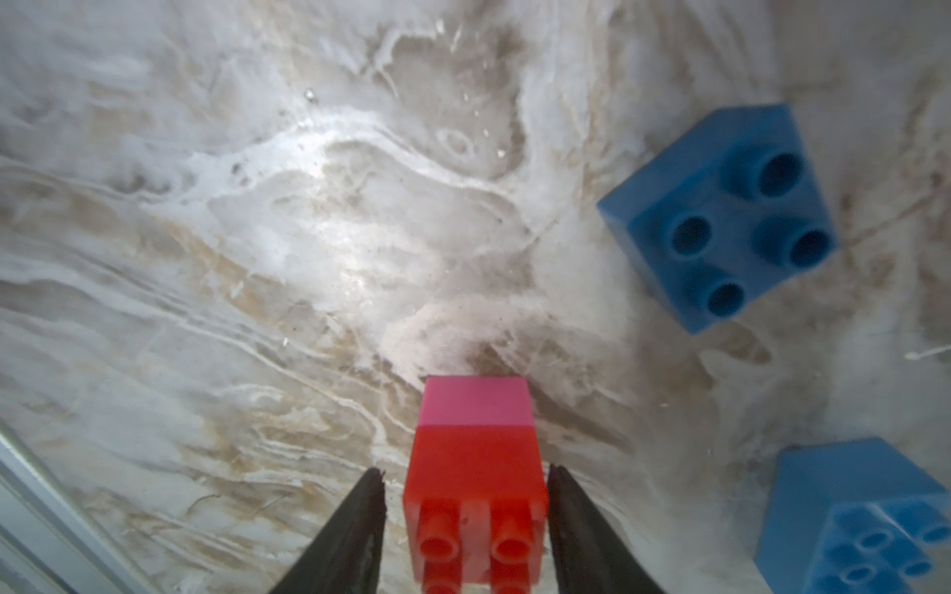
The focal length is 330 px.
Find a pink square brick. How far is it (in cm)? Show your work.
Location: (476, 401)
Opposite edges: (422, 402), (530, 402)
Apparent size = 530 - 422 = 108 px
Physical size ≈ 3.1 cm
Depth = focal length * physical size / apparent size = 330 * 3.1 / 108 = 9.5 cm
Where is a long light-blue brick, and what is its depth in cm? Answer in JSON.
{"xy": [865, 519], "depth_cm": 9.8}
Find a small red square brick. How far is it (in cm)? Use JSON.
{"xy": [476, 494], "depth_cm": 7.5}
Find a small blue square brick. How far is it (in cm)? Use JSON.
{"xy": [721, 221], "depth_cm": 6.5}
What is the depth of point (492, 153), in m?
0.079
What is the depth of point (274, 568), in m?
0.153
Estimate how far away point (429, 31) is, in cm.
7.0
